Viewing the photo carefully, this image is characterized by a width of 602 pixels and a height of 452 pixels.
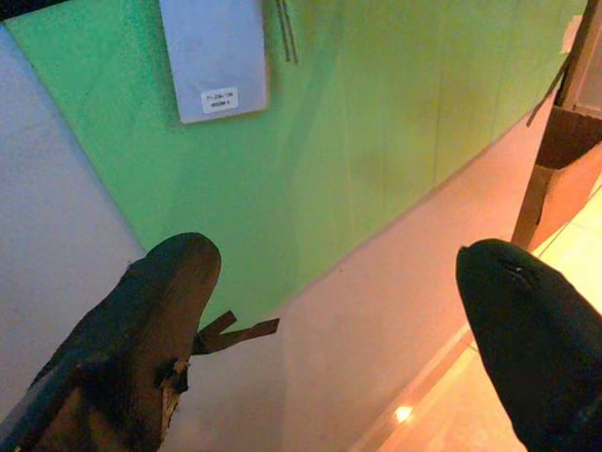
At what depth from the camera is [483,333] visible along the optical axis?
8.5cm

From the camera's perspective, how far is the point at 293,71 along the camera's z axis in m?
0.223

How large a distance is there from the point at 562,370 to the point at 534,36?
462 mm

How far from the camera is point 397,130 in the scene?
31.9 cm

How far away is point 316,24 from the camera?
8.59 inches

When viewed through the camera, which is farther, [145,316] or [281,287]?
[281,287]

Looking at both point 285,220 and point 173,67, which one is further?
point 285,220

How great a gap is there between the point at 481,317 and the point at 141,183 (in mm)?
170

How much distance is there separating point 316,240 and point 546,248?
3.207 ft

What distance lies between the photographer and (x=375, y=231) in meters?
0.373

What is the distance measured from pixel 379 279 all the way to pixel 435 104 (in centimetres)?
19.5

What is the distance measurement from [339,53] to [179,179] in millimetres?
125

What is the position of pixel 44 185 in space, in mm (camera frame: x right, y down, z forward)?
(-114, -18, 168)

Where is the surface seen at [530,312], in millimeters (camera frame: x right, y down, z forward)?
(42, 16, 70)

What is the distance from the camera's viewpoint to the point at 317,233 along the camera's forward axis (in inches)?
12.21

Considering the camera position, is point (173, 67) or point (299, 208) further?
point (299, 208)

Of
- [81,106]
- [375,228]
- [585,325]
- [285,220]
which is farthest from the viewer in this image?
[375,228]

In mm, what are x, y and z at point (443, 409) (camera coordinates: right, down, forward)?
(281, 370, 772)

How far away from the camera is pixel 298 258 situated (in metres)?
0.310

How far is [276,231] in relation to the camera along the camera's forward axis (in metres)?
0.277

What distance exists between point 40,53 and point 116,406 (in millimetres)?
147

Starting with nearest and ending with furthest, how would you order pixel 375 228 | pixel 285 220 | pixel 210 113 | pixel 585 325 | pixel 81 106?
pixel 585 325 < pixel 81 106 < pixel 210 113 < pixel 285 220 < pixel 375 228

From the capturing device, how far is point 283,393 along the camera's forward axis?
41.0 centimetres
